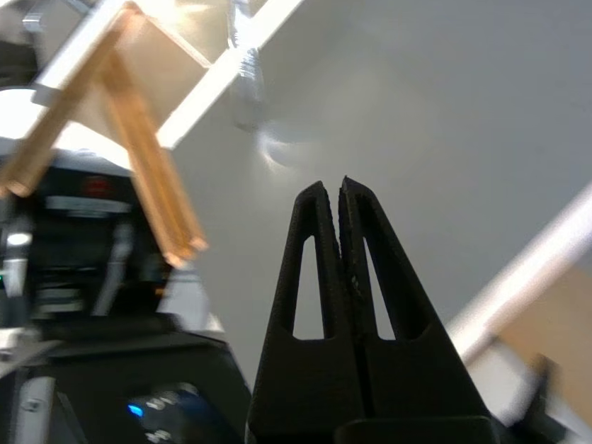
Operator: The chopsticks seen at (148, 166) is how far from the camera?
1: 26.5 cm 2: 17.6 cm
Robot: 1: 26.5 cm
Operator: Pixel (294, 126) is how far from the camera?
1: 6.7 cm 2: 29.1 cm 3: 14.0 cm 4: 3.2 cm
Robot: 2: 29.1 cm
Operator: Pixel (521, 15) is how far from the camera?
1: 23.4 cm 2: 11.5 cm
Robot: 1: 23.4 cm
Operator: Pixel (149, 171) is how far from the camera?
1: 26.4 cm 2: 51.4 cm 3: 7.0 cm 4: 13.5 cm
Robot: 1: 26.4 cm
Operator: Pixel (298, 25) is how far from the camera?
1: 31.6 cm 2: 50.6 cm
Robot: 1: 31.6 cm
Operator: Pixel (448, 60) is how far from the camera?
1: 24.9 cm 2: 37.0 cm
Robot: 1: 24.9 cm
